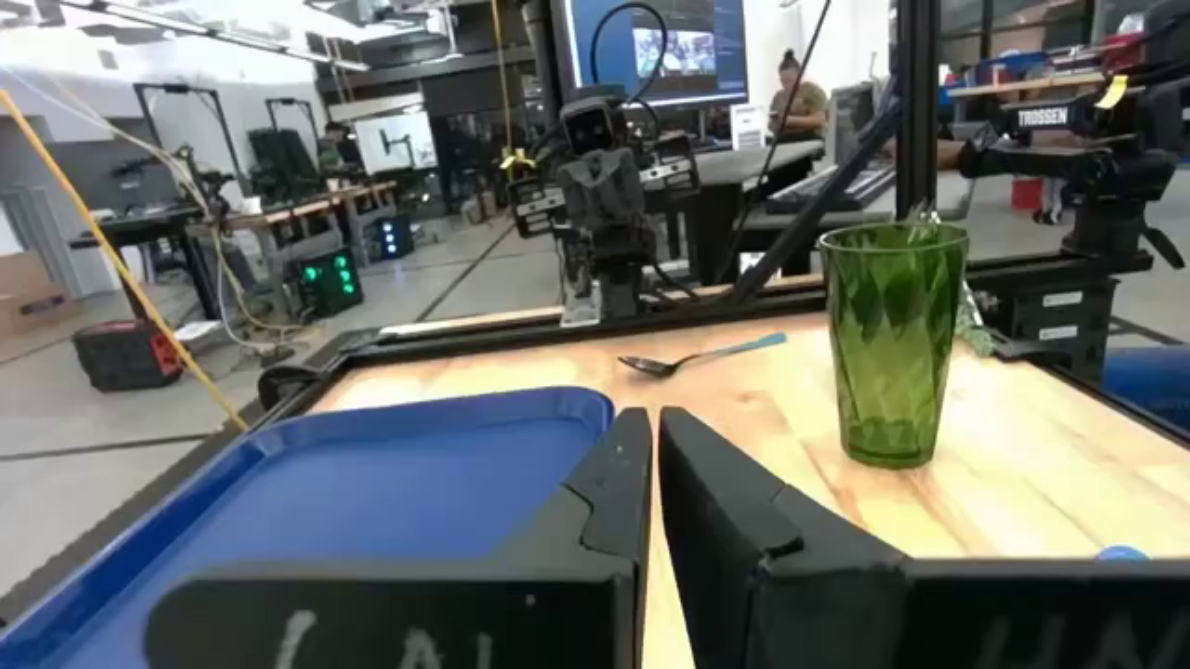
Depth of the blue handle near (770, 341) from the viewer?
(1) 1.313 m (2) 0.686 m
(2) 0.686 m
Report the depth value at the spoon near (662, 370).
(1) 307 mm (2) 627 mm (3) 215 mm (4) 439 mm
(2) 627 mm
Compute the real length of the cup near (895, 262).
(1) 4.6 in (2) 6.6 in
(2) 6.6 in
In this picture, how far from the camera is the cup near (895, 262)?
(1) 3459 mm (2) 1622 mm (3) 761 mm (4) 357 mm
(4) 357 mm
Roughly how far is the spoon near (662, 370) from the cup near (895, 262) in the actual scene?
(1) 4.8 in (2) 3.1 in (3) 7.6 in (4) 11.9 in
(4) 11.9 in
